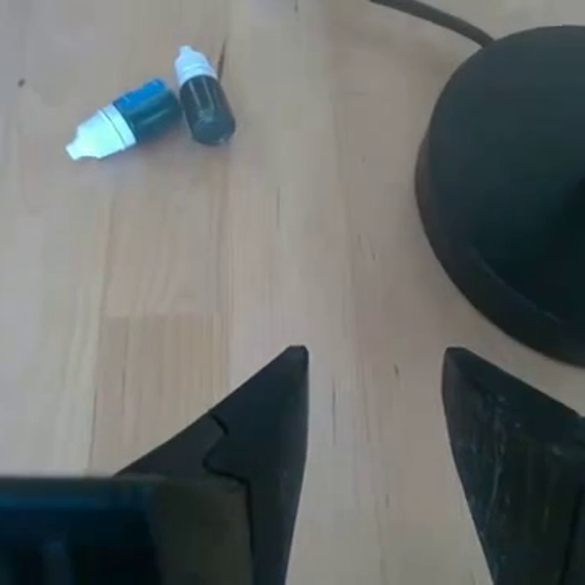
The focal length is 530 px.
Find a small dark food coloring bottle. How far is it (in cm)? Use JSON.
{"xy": [203, 98], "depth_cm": 21.5}
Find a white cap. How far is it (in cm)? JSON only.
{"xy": [106, 137], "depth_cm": 21.0}
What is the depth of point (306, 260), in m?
0.208
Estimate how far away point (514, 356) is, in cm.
19.8
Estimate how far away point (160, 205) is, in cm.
21.3
